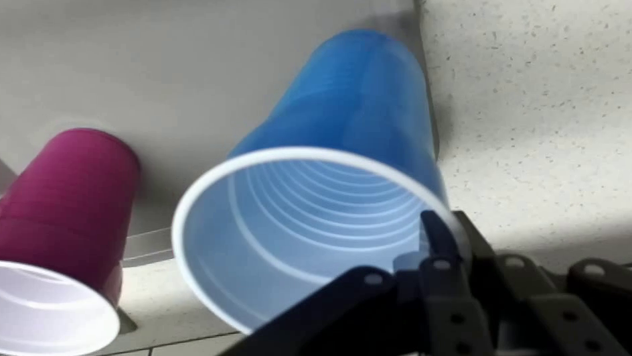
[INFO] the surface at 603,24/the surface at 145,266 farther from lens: the surface at 145,266
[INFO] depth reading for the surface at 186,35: 11.3 inches
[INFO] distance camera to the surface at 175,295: 18.3 inches
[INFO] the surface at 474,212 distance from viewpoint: 15.5 inches
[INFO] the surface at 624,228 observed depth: 16.2 inches
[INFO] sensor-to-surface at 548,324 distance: 3.5 inches
